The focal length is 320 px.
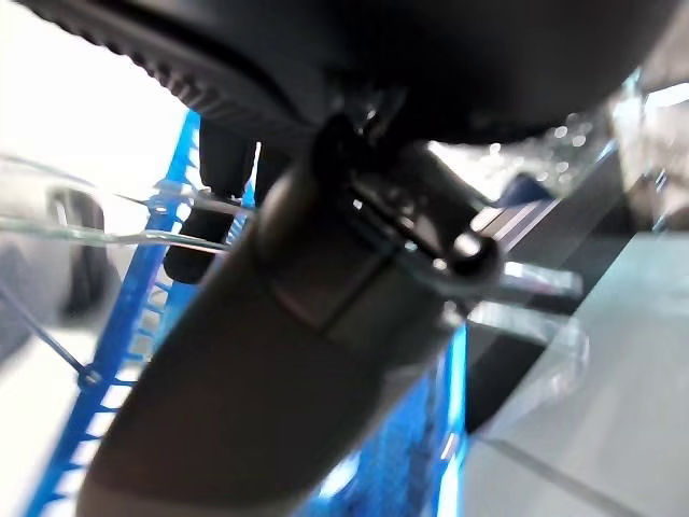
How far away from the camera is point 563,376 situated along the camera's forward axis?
726 mm

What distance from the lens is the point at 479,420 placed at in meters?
0.707

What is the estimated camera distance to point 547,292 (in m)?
0.792

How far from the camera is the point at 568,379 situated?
714 millimetres

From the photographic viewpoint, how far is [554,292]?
80.9cm
